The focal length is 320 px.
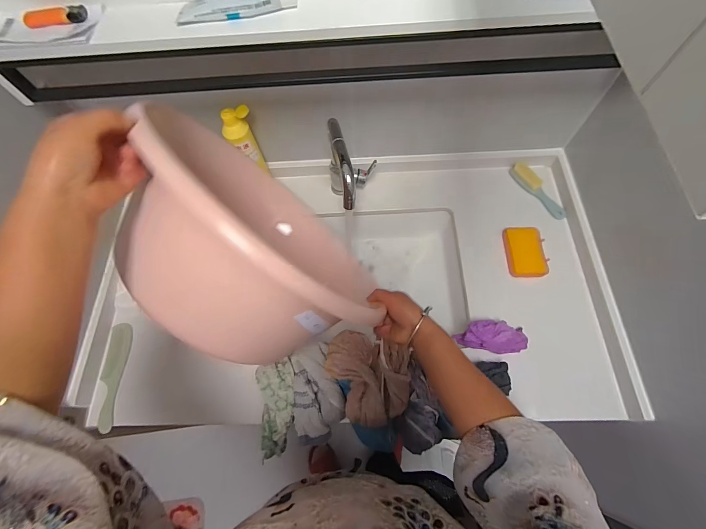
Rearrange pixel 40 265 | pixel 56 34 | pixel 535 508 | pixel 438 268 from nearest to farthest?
pixel 40 265, pixel 535 508, pixel 56 34, pixel 438 268

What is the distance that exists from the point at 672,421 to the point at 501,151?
58.7 cm

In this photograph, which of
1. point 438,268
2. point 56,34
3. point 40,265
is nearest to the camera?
point 40,265

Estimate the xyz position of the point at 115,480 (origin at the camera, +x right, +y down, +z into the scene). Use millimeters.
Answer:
(-205, 186, 279)

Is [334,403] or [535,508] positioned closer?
[535,508]

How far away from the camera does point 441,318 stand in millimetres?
756

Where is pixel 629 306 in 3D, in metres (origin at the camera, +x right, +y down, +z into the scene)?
(0.501, 0.075, 0.587)

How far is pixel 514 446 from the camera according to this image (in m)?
0.36

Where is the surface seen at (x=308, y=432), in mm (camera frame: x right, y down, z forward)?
(-77, 290, 559)

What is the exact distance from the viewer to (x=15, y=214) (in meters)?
0.26

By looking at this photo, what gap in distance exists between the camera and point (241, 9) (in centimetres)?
43.5

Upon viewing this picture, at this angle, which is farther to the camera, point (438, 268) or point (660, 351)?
point (438, 268)

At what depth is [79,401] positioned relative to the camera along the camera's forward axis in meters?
0.62

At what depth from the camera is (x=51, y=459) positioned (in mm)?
242

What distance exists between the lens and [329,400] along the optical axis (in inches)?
22.46

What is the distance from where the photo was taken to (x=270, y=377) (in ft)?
1.93

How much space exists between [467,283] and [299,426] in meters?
0.44

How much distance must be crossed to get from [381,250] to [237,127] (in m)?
0.44

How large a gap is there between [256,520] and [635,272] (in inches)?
27.23

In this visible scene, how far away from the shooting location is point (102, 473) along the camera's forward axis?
272 mm

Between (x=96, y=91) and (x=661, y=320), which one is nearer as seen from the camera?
(x=661, y=320)

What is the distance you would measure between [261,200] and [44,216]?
38.8 cm

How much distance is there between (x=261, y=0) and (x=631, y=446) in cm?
91.0
